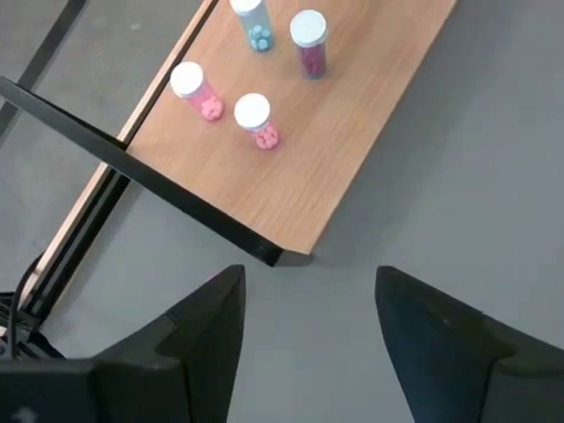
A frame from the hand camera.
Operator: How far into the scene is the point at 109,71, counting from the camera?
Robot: around 132.0 cm
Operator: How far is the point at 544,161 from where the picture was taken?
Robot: around 34.4 cm
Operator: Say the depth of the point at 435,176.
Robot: around 35.5 cm
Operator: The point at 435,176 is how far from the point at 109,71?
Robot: around 130.2 cm
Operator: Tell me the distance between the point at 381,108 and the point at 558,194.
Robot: around 17.6 cm
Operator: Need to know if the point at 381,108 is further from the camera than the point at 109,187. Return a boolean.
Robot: false
